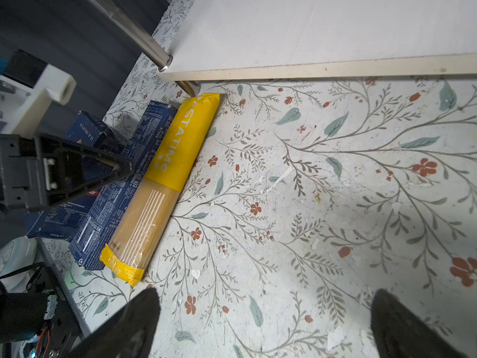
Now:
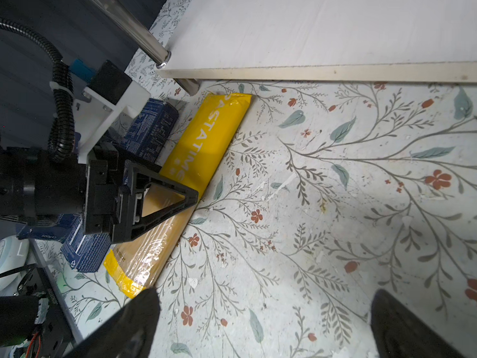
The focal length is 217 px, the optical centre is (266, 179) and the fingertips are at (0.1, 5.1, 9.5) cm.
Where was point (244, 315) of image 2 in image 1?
[245, 302]
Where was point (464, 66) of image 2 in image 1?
[442, 59]
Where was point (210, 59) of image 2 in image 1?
[209, 61]
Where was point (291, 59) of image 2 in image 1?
[285, 59]
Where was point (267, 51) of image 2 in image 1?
[263, 51]
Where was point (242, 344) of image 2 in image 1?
[243, 329]
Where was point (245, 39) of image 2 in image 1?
[242, 41]
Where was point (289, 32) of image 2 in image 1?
[283, 34]
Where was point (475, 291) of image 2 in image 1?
[459, 269]
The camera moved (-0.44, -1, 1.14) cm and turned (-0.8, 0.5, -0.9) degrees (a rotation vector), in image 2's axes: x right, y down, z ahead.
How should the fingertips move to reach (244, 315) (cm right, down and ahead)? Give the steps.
In image 1: (245, 302)
Lens distortion: small
Corrected for the turn = (245, 302) rotated by (0.8, -0.5, 0.9) degrees = (241, 298)
Parallax in y = 298 − 315 = -17 px
Pixels from centre = 298 − 179 = 119 px
Depth = (focal length × move down − pixels from centre × move ahead) / parallax = (217 × (-1) − 119 × 1.14) / (-17) = (-217 − 135.66) / (-17) = -352.66 / (-17) = 20.7 cm
Right of the camera ≈ -2.0 cm
Down from the camera ≈ 12.1 cm
From the fingertips = (right, down, depth) − fingertips = (-2.0, 12.1, 20.7) − (0.1, 5.1, 9.5) = (-2.1, 7.0, 11.2) cm
Is that point where the fingertips would close? no
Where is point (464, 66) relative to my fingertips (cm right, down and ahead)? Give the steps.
In image 1: (442, 59)
Lens distortion: small
Corrected for the turn = (442, 59) rotated by (0.8, -0.5, 0.9) degrees = (442, 59)
Parallax in x = 442 − 464 = -22 px
Pixels from centre = 442 − 266 = 176 px
Depth = (focal length × move right − pixels from centre × move ahead) / parallax = (217 × (-0.44) − 176 × 1.14) / (-22) = (-95.48 − 200.64) / (-22) = -296.12 / (-22) = 13.5 cm
Right of the camera ≈ 12.4 cm
Down from the camera ≈ -6.6 cm
From the fingertips = (right, down, depth) − fingertips = (12.4, -6.6, 13.5) − (0.1, 5.1, 9.5) = (12.3, -11.7, 4.0) cm
Is that point where the fingertips would close? no
